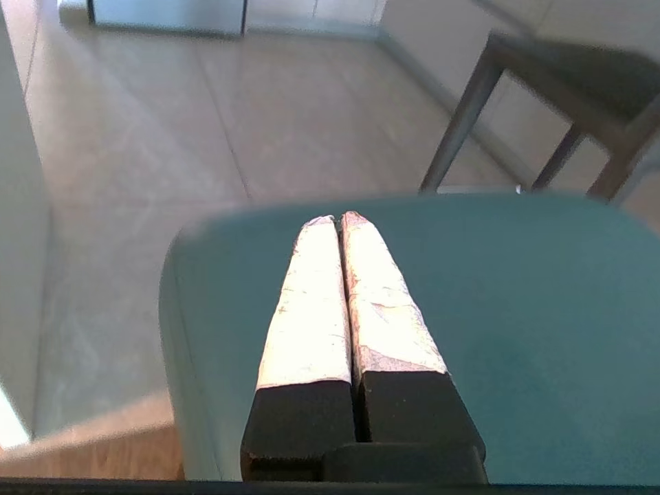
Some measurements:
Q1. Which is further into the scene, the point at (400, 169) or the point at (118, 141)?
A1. The point at (400, 169)

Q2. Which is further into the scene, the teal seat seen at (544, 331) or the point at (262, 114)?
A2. The point at (262, 114)

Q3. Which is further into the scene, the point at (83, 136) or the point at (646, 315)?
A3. The point at (83, 136)

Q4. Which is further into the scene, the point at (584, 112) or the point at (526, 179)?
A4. The point at (526, 179)

